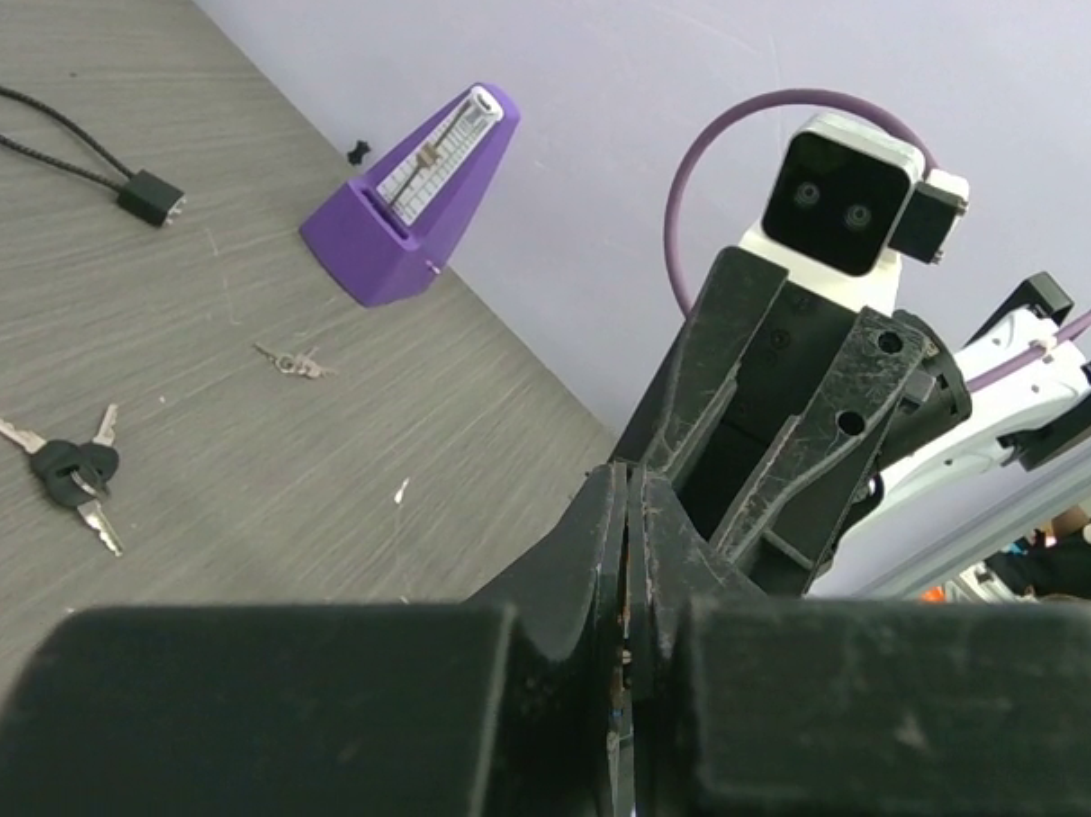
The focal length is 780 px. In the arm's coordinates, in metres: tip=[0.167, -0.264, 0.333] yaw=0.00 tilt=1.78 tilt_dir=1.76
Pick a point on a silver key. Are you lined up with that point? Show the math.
Silver key: at (24, 438)
Spot straight below the gripper: below the image
Gap right in the image ~ -0.140 m
Gap up in the image ~ 0.203 m
Image right, in the arm's axes = (cos(yaw), sin(yaw)) = (cos(0.00), sin(0.00)) = (1.000, 0.000)
Image up, in the arm's axes = (-sin(yaw), cos(yaw)) = (0.000, 1.000)
Move = gap right * image right + gap up * image up = -0.140 * (1.000, 0.000) + 0.203 * (0.000, 1.000) = (-0.140, 0.203) m
Goal = tip + move = (0.167, -0.264) + (-0.140, 0.203) = (0.027, -0.061) m
Length of the move = sqrt((-0.140)**2 + 0.203**2) = 0.247 m
Lined up (within 0.02 m)? 0.247 >= 0.02, so no
